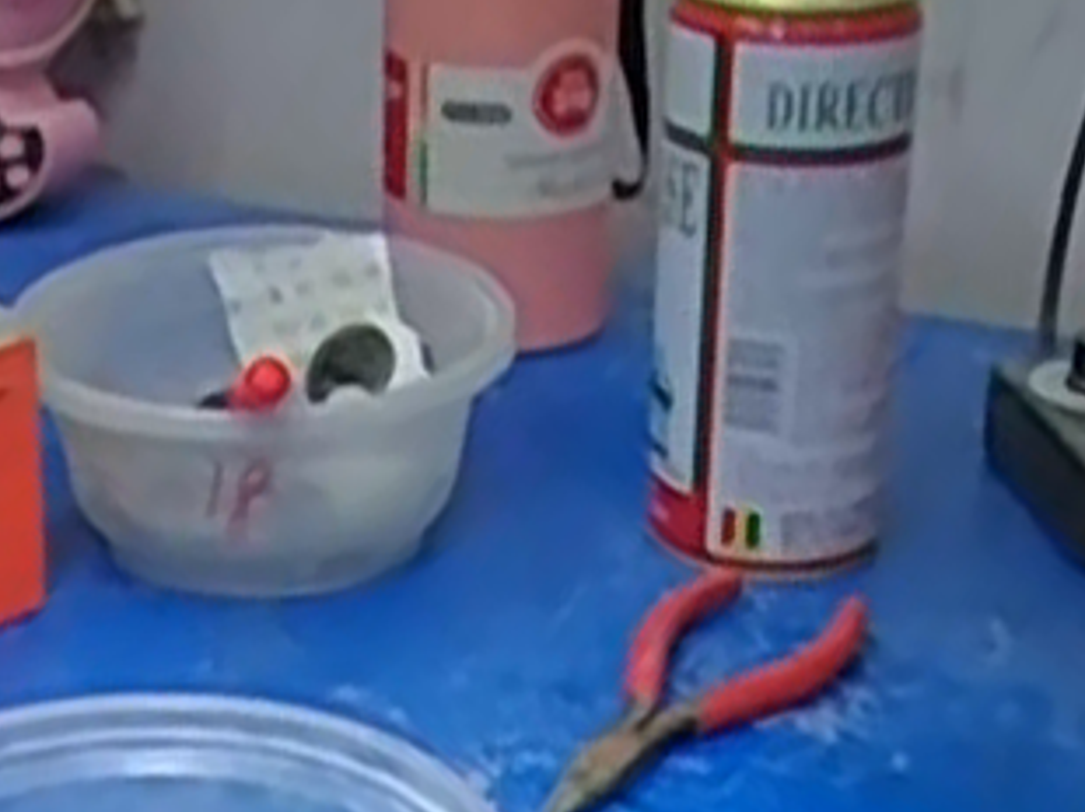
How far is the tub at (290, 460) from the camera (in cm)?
66.4
